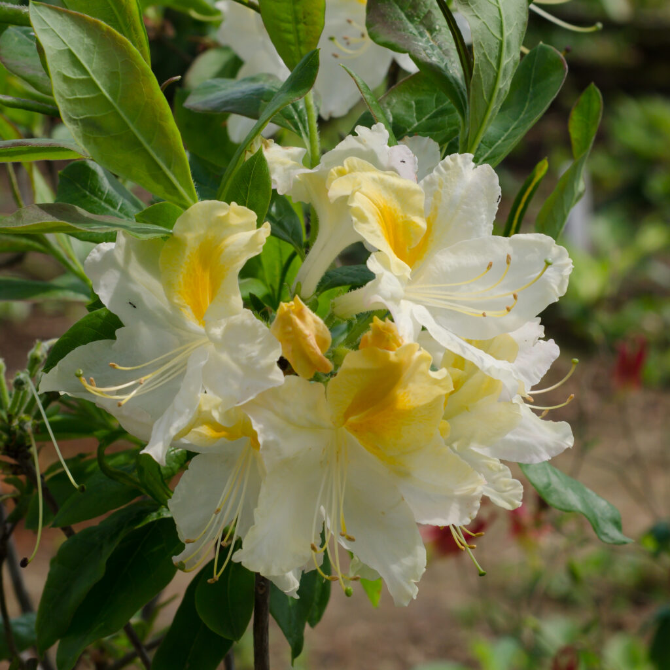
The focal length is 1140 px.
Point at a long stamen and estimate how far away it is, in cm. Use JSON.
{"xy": [39, 498], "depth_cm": 29.0}
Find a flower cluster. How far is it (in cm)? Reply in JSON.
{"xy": [327, 398], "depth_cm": 25.0}
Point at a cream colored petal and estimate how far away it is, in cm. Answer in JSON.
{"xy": [210, 259], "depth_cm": 25.3}
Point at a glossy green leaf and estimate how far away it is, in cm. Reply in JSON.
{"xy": [576, 171], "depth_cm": 32.6}
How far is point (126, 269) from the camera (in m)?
0.258
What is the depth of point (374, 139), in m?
0.265
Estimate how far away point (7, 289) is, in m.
0.371
